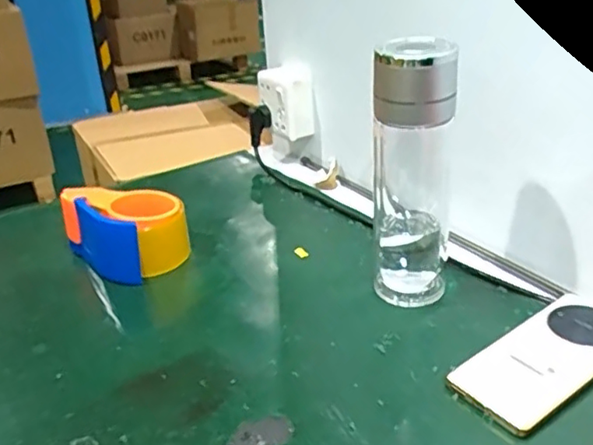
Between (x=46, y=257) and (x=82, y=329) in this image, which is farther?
(x=46, y=257)

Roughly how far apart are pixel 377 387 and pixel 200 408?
0.141 metres

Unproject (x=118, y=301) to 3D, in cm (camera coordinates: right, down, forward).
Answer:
(-18.6, 8.3, 63.8)

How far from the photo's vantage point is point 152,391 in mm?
501

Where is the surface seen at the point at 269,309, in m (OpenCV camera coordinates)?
(-0.026, 0.084, 0.593)

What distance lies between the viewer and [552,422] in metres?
0.444

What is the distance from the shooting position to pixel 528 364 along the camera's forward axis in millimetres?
481

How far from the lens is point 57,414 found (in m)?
0.487

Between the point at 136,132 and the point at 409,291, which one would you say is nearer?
the point at 409,291

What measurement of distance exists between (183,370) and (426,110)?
0.985 feet

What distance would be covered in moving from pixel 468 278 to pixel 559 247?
91mm

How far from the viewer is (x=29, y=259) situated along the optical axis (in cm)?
71.9

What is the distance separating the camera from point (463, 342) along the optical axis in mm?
527

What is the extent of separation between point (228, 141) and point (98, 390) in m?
0.677

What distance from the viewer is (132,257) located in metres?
0.652

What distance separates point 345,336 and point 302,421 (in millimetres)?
107

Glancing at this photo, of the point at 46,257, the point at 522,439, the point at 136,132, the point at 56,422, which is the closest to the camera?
the point at 522,439

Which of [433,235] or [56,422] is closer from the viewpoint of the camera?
[56,422]

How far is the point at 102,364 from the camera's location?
0.538 m

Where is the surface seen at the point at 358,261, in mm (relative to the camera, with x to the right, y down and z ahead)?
(67, 42, 664)

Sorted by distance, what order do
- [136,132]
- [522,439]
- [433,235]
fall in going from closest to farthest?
[522,439] < [433,235] < [136,132]

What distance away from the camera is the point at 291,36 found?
92.7 cm

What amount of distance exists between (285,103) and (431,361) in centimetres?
46.5
